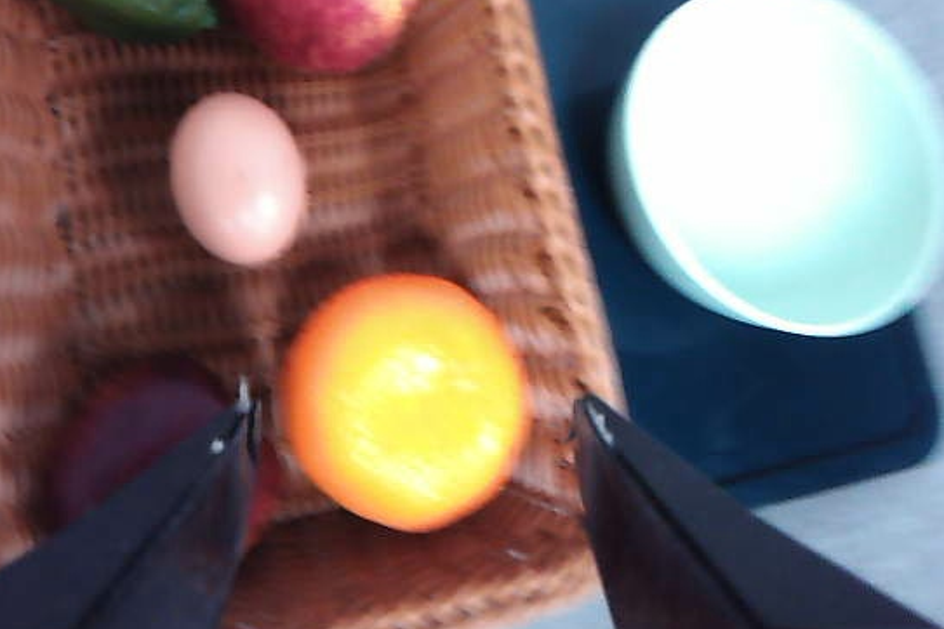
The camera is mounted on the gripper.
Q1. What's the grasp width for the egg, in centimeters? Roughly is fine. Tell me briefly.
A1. The egg has a width of 4 centimeters.

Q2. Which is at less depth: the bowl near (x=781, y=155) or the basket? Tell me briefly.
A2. Of the bowl near (x=781, y=155) and the basket, the shallower in depth is the basket.

